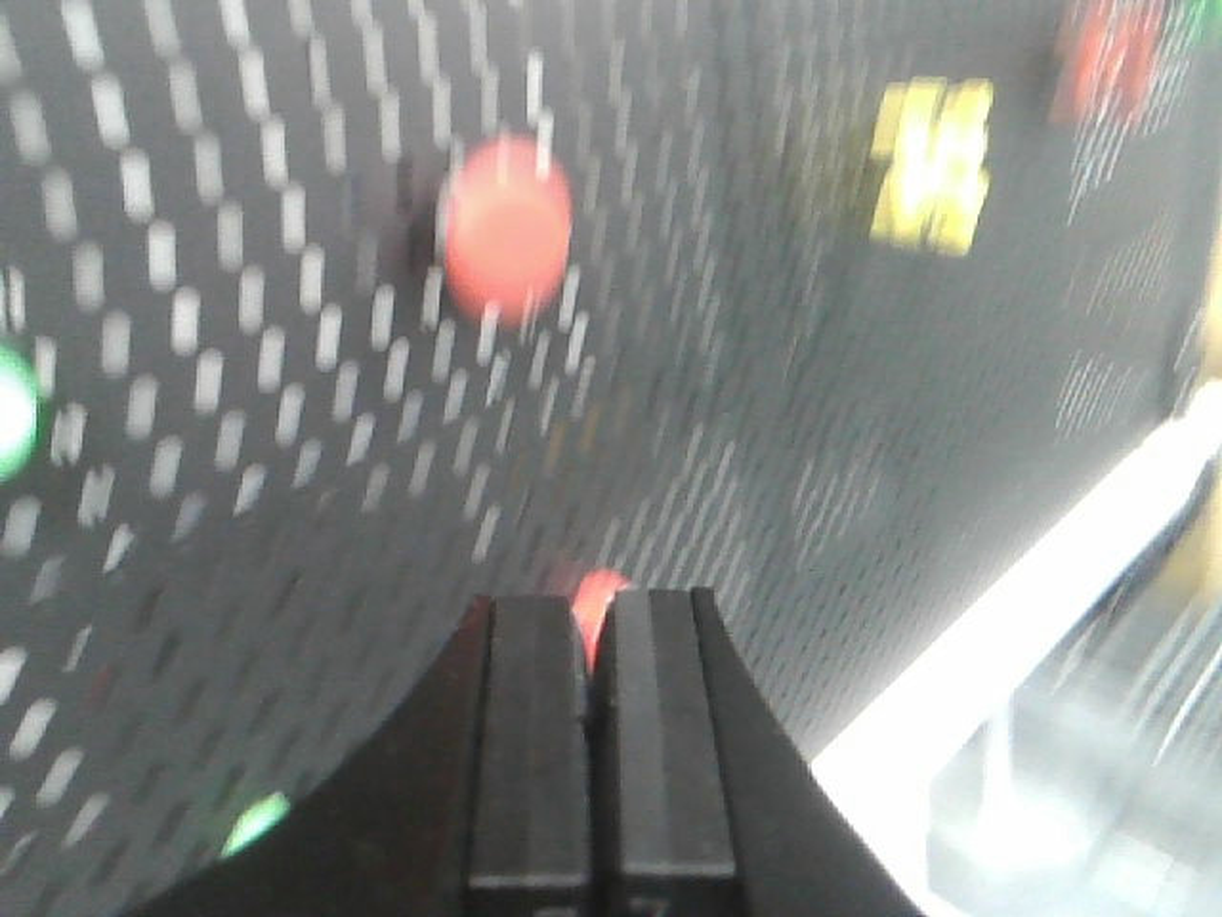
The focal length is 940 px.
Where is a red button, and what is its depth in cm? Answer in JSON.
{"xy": [506, 209], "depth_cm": 23.8}
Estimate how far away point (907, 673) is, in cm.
52.7
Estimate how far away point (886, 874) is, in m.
0.067
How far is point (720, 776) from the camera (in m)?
0.079
